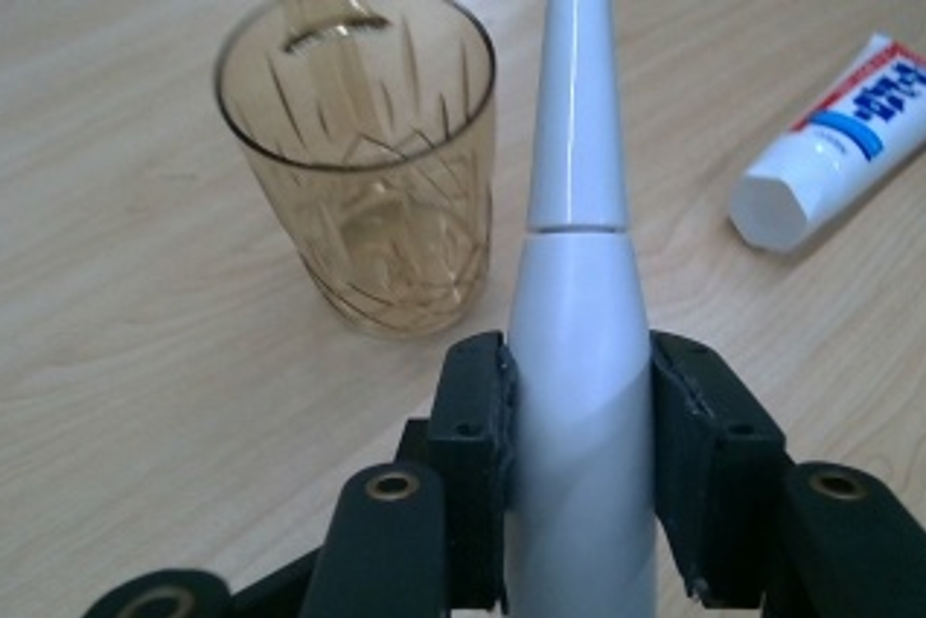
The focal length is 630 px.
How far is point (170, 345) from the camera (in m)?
0.244
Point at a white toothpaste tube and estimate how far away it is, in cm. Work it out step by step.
Location: (845, 138)
Endpoints: (808, 112), (878, 182)
Size in the image = √((878 − 808)² + (182 − 112)²) = 99 px
Actual size ≈ 4.2 cm
Depth = focal length × actual size ÷ size in the image = 630 × 4.2 ÷ 99 = 26.7 cm
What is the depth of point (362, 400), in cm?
23.6
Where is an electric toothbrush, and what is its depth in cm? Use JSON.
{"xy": [578, 336], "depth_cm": 8.5}
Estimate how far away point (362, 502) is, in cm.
6.5
